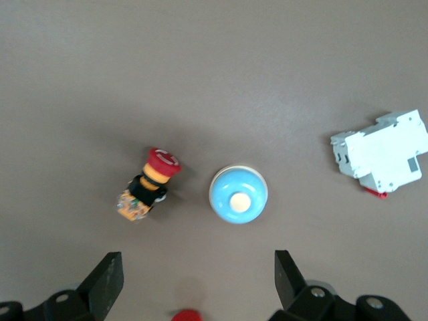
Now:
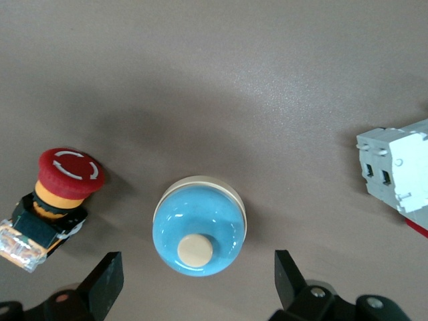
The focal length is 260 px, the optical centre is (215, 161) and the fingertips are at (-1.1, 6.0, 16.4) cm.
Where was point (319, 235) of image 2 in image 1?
[312, 199]
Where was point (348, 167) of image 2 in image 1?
[327, 156]
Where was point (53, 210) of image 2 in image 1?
[154, 183]
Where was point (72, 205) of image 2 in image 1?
[164, 181]
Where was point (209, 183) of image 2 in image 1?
[244, 167]
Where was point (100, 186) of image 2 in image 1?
[179, 170]
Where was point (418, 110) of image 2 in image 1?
[366, 121]
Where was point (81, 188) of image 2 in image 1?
[172, 169]
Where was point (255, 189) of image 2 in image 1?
[271, 172]
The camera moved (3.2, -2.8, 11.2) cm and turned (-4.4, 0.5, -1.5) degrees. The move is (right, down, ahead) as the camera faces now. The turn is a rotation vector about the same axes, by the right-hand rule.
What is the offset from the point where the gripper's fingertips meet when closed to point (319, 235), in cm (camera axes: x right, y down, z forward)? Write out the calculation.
Match in image 1: (312, 199)
Lens distortion: small
Corrected for the turn = (312, 199) rotated by (4.4, -0.5, 1.5) degrees = (308, 181)
Disparity in y = 181 − 235 = -54 px
Pixels from centre = 181 − 161 = 20 px
Depth = (focal length × move down − pixels from centre × move ahead) ÷ disparity = (260 × (-2.8) − 20 × 11.2) ÷ (-54) = (-728 − 224) ÷ (-54) = -952 ÷ (-54) = 17.6 cm
Right of the camera = (x − centre x) × depth ÷ focal length = (319 − 215) × 17.6 ÷ 260 = 7.0 cm
Down from the camera = (y − centre y) × depth ÷ focal length = (235 − 161) × 17.6 ÷ 260 = 5.0 cm
Offset = (right, down, depth) − fingertips = (7.0, 5.0, 17.6) − (-1.1, 6.0, 16.4) = (8.1, -1.0, 1.2) cm
Is that point where the fingertips would close? no
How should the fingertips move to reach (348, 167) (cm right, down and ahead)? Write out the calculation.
Match in image 1: (327, 156)
Lens distortion: small
Corrected for the turn = (327, 156) rotated by (4.4, -0.5, 1.5) degrees = (325, 139)
Disparity in y = 139 − 167 = -28 px
Pixels from centre = 139 − 161 = -22 px
Depth = (focal length × move down − pixels from centre × move ahead) ÷ disparity = (260 × (-2.8) − (-22) × 11.2) ÷ (-28) = (-728 − (-246.4)) ÷ (-28) = -481.6 ÷ (-28) = 17.2 cm
Right of the camera = (x − centre x) × depth ÷ focal length = (348 − 215) × 17.2 ÷ 260 = 8.8 cm
Down from the camera = (y − centre y) × depth ÷ focal length = (167 − 161) × 17.2 ÷ 260 = 0.4 cm
Offset = (right, down, depth) − fingertips = (8.8, 0.4, 17.2) − (-1.1, 6.0, 16.4) = (9.9, -5.6, 0.8) cm
Is that point where the fingertips would close? no
